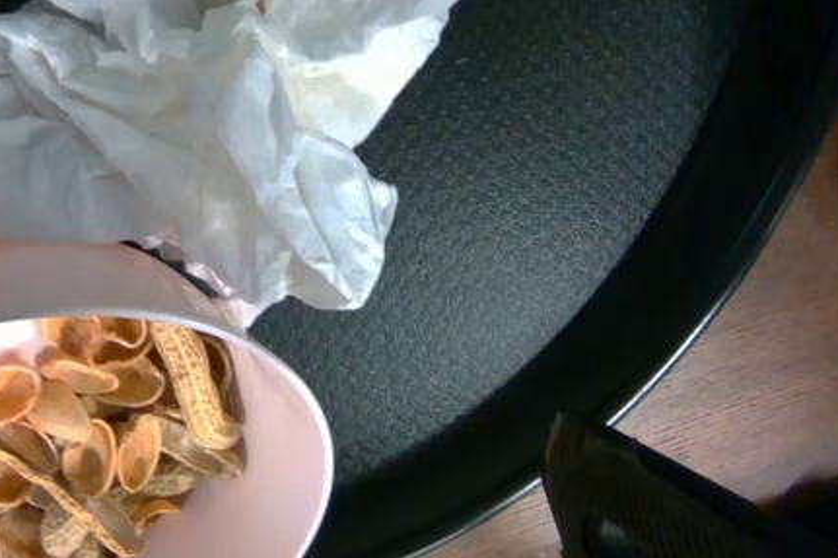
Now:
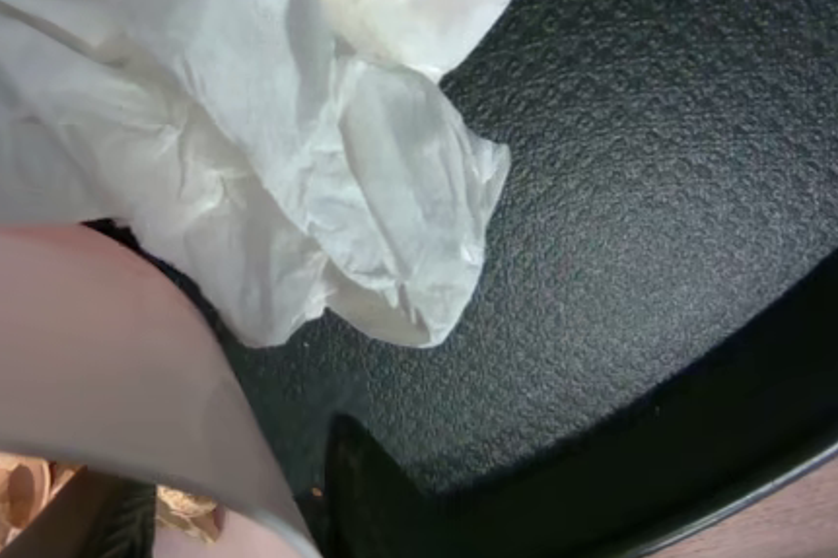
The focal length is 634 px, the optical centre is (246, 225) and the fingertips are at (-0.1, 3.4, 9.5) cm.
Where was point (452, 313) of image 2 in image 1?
[366, 288]
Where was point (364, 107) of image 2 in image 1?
[308, 162]
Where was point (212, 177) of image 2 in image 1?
[218, 207]
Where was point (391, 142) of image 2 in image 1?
[325, 182]
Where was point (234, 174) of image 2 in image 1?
[230, 205]
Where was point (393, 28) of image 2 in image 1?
[324, 115]
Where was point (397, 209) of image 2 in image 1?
[330, 222]
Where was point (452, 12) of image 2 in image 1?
[359, 107]
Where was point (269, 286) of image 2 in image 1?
[256, 272]
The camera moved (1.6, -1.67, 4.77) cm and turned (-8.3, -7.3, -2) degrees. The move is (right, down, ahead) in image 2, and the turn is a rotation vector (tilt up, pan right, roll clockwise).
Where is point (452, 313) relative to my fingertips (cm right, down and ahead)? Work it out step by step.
Match in image 1: (366, 288)
Lens distortion: small
Without the rotation = (366, 288) rotated by (8.3, 7.3, 2) degrees = (451, 202)
Parallax in y = 202 - 313 = -111 px
Pixels from centre = 202 - 225 = -23 px
Depth = (focal length * move down - pixels from centre * move ahead) / parallax = (634 * (-1.67) - (-23) * 4.77) / (-111) = (-1058.78 - (-109.71)) / (-111) = -949.07 / (-111) = 8.6 cm
Right of the camera = (x - centre x) * depth / focal length = (452 - 246) * 8.6 / 634 = 2.8 cm
Down from the camera = (y - centre y) * depth / focal length = (313 - 225) * 8.6 / 634 = 1.2 cm
Offset = (right, down, depth) - fingertips = (2.8, 1.2, 8.6) - (-0.1, 3.4, 9.5) = (2.9, -2.2, -0.9) cm
Is that point where the fingertips would close? no
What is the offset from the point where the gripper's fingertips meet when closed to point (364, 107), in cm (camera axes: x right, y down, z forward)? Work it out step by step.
Match in image 1: (308, 162)
Lens distortion: small
Without the rotation = (308, 162) rotated by (8.3, 7.3, 2) degrees = (398, 68)
Parallax in y = 68 - 107 = -39 px
Pixels from centre = 68 - 225 = -157 px
Depth = (focal length * move down - pixels from centre * move ahead) / parallax = (634 * (-1.67) - (-157) * 4.77) / (-39) = (-1058.78 - (-748.89)) / (-39) = -309.89 / (-39) = 7.9 cm
Right of the camera = (x - centre x) * depth / focal length = (364 - 246) * 7.9 / 634 = 1.5 cm
Down from the camera = (y - centre y) * depth / focal length = (107 - 225) * 7.9 / 634 = -1.5 cm
Offset = (right, down, depth) - fingertips = (1.5, -1.5, 7.9) - (-0.1, 3.4, 9.5) = (1.6, -4.9, -1.6) cm
Is that point where the fingertips would close? no
